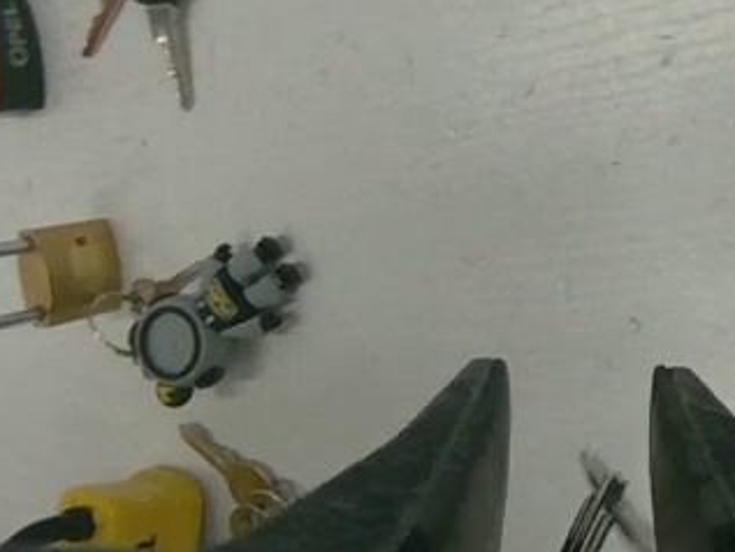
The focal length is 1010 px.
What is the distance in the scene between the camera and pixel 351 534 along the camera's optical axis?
0.09 meters

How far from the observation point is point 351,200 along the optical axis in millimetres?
289

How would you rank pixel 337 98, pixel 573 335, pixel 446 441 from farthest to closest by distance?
1. pixel 337 98
2. pixel 573 335
3. pixel 446 441

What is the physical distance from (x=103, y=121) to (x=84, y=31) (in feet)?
0.09

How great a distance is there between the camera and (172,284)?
33.2 centimetres

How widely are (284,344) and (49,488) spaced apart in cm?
12.6

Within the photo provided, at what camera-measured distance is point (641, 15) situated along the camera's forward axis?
22.9 cm

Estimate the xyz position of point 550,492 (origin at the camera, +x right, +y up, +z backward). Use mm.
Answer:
(49, -58, -268)

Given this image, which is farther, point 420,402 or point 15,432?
point 15,432

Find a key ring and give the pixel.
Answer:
(583,518)

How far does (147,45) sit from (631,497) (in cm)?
19.5

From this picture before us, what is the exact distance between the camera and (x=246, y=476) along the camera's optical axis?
328 millimetres

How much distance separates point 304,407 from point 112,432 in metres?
0.08

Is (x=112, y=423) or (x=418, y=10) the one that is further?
(x=112, y=423)

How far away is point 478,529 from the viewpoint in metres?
0.11

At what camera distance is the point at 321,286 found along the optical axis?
11.82 inches

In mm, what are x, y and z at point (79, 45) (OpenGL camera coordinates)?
(-86, 72, -338)

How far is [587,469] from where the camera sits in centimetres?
26.1
